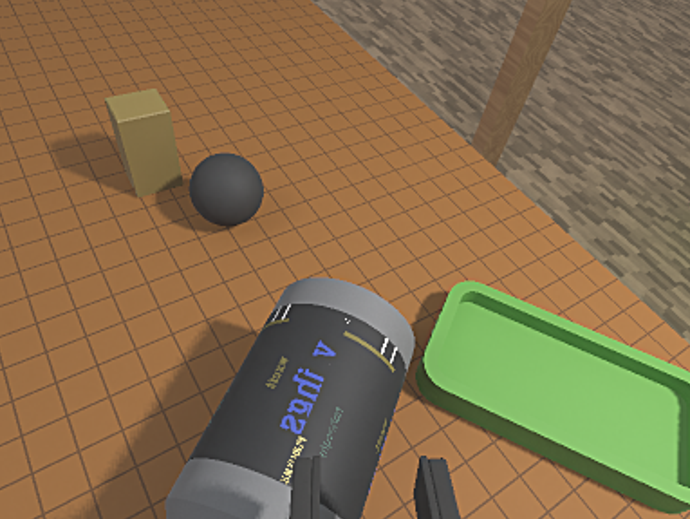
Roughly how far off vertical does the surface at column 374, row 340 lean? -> 61 degrees.
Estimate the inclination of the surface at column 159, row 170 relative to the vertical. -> 0 degrees.
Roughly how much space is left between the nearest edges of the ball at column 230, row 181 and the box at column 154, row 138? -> 18 mm.
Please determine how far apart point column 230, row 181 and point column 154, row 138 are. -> 55 mm.
